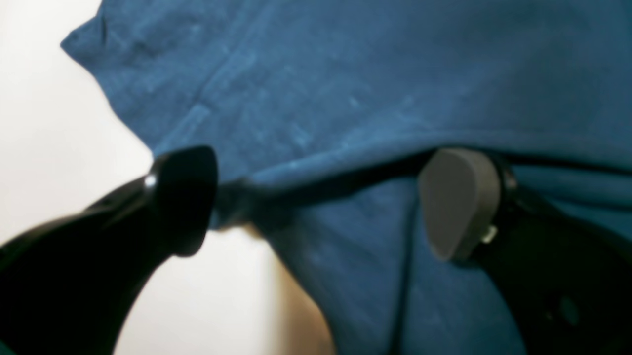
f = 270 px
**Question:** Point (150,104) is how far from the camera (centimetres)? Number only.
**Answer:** 15.4

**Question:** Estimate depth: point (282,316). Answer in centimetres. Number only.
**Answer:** 13.0

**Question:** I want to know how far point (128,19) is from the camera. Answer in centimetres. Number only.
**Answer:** 15.1

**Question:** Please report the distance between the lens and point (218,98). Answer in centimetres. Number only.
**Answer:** 14.2

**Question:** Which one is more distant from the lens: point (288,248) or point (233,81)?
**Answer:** point (233,81)

